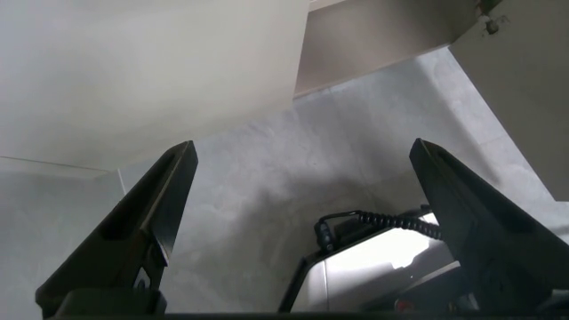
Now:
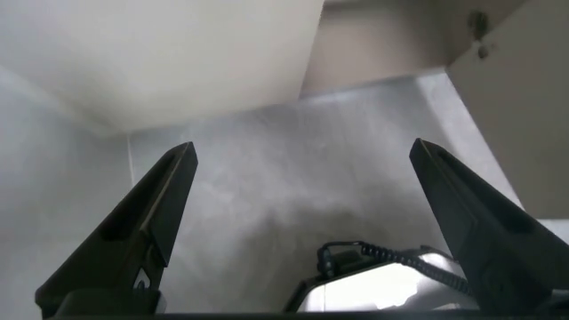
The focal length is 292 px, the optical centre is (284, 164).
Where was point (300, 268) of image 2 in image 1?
hidden
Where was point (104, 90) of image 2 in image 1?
[81, 141]
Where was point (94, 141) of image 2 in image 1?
[85, 186]
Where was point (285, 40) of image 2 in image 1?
[270, 60]
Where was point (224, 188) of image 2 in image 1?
[228, 206]
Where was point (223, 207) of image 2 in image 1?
[231, 227]
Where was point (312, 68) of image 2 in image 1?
[303, 65]
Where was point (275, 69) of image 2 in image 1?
[262, 85]
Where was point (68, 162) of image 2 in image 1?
[60, 220]
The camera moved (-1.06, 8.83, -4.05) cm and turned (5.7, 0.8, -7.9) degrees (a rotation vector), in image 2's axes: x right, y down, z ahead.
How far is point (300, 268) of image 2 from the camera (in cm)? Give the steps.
Match in image 1: hidden, so can't triangulate
Depth ≈ 68.4 cm
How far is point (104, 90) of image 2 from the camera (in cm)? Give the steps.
Match in image 1: (81, 141)
Lens distortion: small
Without the rotation = (81, 141) rotated by (-5.7, -0.8, 7.9) degrees = (80, 142)
Parallax in y = 142 - 90 = 52 px
Pixels from centre = 142 - 164 = -22 px
Depth = (focal length · move down - pixels from centre · move ahead) / parallax = (292 · 8.83 - (-22) · (-4.05)) / 52 = (2578.36 - 89.1) / 52 = 2489.26 / 52 = 47.9 cm
